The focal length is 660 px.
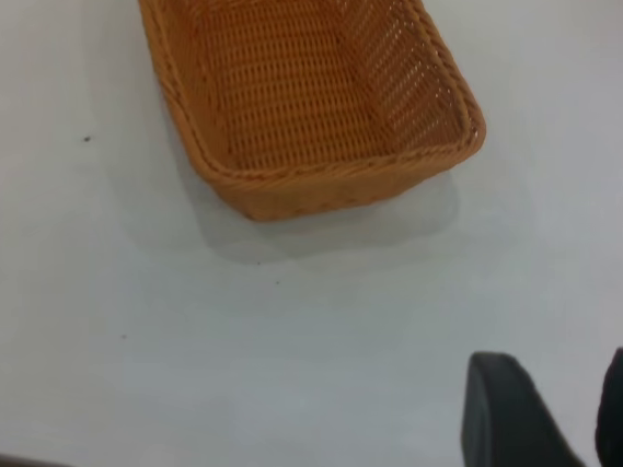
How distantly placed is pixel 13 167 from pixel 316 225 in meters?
0.234

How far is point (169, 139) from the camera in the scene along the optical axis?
0.533 meters

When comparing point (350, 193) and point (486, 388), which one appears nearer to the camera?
point (486, 388)

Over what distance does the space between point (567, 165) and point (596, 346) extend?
159mm

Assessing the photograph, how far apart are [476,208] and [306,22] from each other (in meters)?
0.232

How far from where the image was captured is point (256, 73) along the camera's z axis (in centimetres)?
56.7

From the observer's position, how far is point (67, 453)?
401 millimetres

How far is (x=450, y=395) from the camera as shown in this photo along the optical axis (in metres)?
0.444

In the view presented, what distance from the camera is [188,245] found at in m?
0.484

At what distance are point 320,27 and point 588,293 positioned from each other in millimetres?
320

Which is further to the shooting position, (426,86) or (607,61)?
(607,61)

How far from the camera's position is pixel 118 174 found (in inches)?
20.09

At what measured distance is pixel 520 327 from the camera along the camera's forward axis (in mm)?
475

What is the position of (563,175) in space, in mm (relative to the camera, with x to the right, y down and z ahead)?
(204, -47, 551)

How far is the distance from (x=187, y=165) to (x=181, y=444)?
0.706ft

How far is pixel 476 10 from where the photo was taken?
65.0 centimetres

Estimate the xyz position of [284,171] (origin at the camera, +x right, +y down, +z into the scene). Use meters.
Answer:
(-0.016, -0.038, 0.400)

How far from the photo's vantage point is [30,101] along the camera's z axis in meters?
0.539

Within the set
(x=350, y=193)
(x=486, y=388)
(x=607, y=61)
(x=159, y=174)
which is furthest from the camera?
(x=607, y=61)

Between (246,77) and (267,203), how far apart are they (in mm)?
173

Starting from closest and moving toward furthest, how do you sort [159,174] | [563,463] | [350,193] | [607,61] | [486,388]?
[563,463] < [486,388] < [350,193] < [159,174] < [607,61]

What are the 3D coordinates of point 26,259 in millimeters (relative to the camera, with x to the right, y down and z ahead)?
(-200, 18, 466)

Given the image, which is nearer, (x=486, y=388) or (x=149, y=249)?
(x=486, y=388)
